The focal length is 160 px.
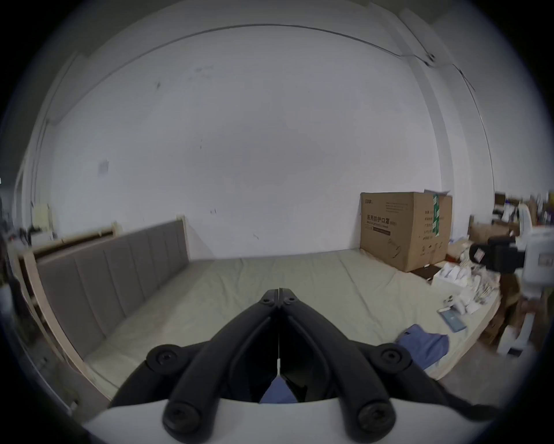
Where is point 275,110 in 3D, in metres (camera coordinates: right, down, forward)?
(-0.008, -0.942, 1.171)

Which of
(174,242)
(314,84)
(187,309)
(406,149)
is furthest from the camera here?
(406,149)

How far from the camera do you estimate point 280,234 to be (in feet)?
4.283

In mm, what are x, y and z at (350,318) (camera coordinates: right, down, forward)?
(277, 363, 512)

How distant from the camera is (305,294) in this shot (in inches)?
28.12

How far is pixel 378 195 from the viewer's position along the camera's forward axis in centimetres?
107.7

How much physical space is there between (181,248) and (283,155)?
3.496 ft

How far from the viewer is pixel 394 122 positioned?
1.231 metres

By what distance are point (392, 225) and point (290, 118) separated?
1139mm

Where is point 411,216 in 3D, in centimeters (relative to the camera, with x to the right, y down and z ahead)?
(79.3, -3.8, 75.9)

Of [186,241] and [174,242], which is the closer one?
[174,242]

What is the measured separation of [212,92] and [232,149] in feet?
2.078

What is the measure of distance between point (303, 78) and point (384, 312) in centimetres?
183.2

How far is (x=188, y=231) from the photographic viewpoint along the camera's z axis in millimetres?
1234

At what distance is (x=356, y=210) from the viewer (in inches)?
52.62

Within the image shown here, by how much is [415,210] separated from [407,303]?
53.5cm

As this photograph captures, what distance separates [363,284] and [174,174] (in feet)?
5.089

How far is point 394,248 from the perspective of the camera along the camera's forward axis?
0.915 m

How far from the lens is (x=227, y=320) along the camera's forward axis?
543mm

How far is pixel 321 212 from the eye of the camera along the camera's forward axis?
1.312 m

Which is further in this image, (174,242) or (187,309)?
(174,242)

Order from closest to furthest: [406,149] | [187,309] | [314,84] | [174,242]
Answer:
1. [187,309]
2. [174,242]
3. [314,84]
4. [406,149]
